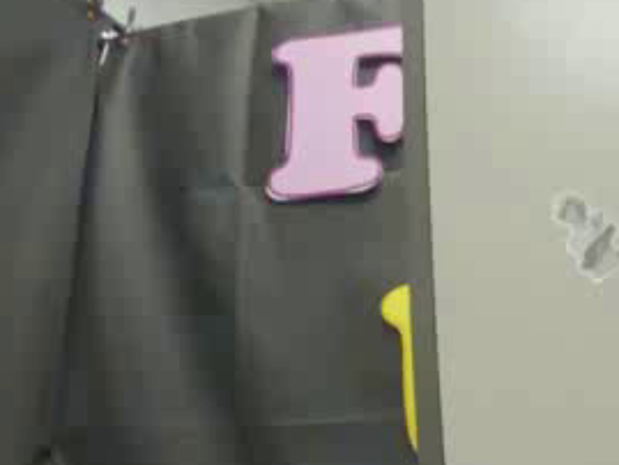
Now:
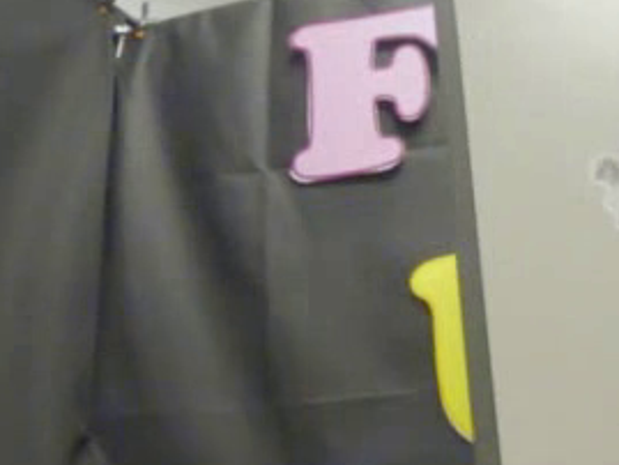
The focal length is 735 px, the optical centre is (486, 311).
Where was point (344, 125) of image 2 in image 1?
[322, 143]
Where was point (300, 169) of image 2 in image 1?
[276, 186]
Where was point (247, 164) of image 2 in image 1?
[223, 179]
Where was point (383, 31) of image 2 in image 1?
[367, 48]
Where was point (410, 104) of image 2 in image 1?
[390, 125]
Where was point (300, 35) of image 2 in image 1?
[283, 49]
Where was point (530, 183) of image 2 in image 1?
[490, 219]
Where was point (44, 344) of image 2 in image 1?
[11, 353]
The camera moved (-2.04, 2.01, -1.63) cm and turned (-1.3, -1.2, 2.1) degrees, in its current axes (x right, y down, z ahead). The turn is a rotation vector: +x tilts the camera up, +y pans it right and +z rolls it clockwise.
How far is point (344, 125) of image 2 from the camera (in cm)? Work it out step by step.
Match in image 1: (322, 143)
Lens distortion: too large to triangulate
Depth by eye ≈ 122.3 cm
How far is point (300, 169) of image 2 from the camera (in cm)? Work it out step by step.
Match in image 1: (276, 186)
Lens distortion: too large to triangulate
Depth by eye ≈ 120.7 cm
